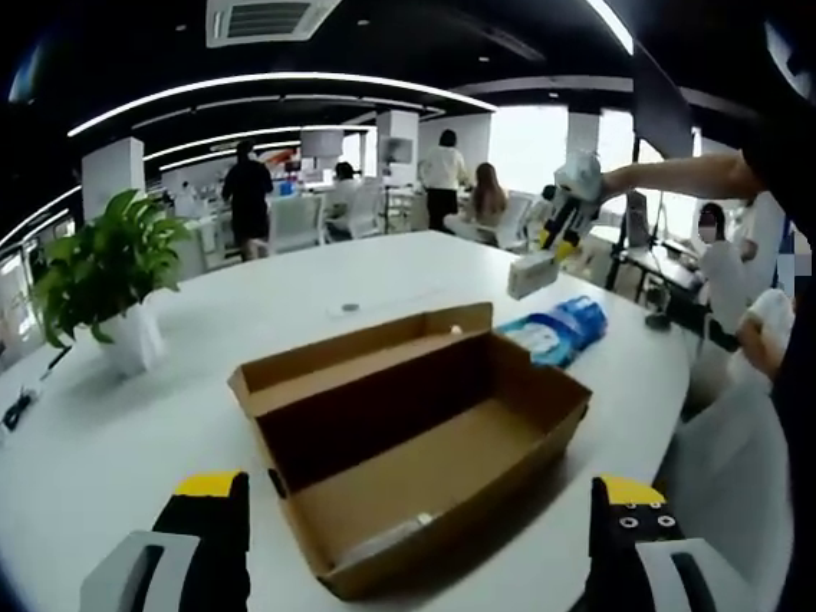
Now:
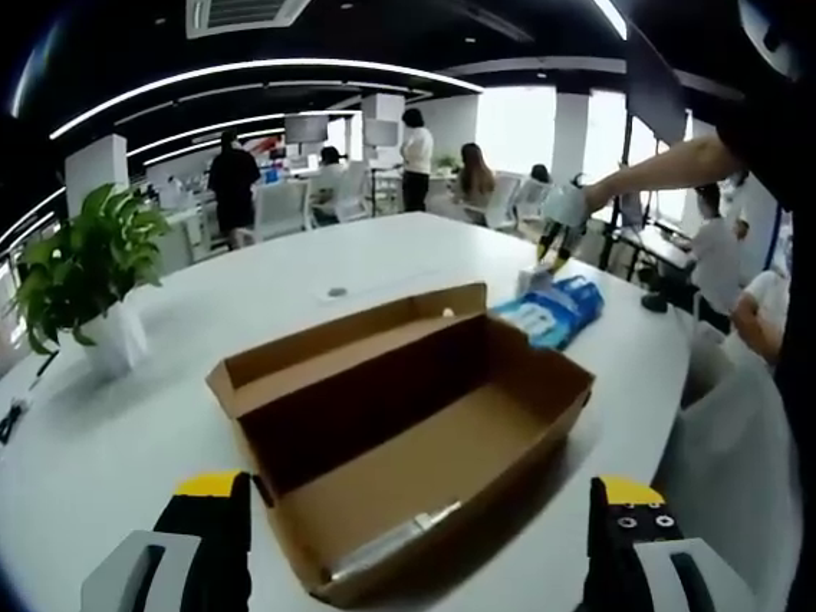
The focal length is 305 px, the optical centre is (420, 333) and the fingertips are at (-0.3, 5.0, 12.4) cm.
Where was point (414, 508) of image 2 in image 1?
[418, 507]
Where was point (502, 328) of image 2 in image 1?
[506, 345]
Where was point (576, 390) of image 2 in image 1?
[573, 404]
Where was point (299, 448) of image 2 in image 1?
[312, 448]
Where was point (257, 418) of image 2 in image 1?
[273, 419]
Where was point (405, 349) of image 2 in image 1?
[414, 363]
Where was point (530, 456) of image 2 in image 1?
[529, 463]
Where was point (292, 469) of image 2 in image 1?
[305, 466]
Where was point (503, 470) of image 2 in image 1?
[501, 474]
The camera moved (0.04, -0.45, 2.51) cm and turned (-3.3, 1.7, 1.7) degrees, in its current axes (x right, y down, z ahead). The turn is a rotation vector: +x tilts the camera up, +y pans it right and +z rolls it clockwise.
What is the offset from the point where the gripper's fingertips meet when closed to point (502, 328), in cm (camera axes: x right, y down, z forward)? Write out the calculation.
In image 1: (506, 345)
Lens distortion: small
Without the rotation = (506, 345) rotated by (3.3, -1.7, -1.7) degrees = (496, 325)
Disparity in x = 496 - 502 = -6 px, too small to triangulate
Estimated depth ~ 34.2 cm
Right of the camera ~ 9.4 cm
Down from the camera ~ -0.6 cm
Offset = (right, down, depth) - fingertips = (9.4, -0.6, 34.2) - (-0.3, 5.0, 12.4) = (9.7, -5.6, 21.8) cm
Would closing now pinch that exact spot? no
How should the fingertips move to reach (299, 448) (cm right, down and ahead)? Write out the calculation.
In image 1: (312, 448)
Lens distortion: too large to triangulate
Estimated depth ~ 25.5 cm
Right of the camera ~ -11.3 cm
Down from the camera ~ 10.8 cm
Offset = (right, down, depth) - fingertips = (-11.3, 10.8, 25.5) - (-0.3, 5.0, 12.4) = (-11.0, 5.8, 13.1) cm
Would closing now pinch that exact spot? no
